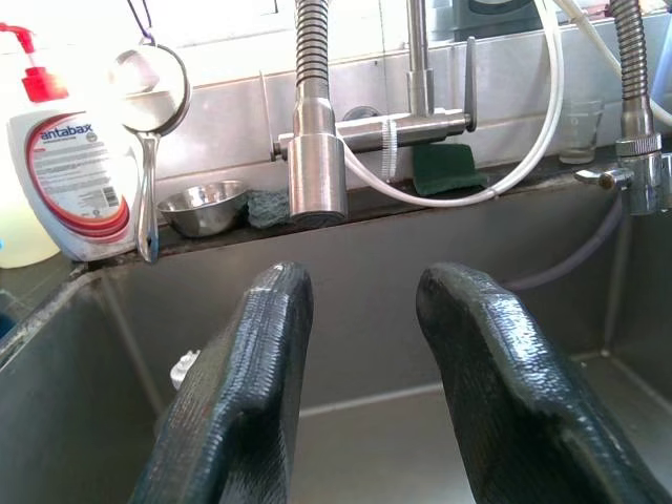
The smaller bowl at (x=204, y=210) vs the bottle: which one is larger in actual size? The bottle.
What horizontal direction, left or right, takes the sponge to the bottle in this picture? Left.
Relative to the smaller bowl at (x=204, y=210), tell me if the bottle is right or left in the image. Left.
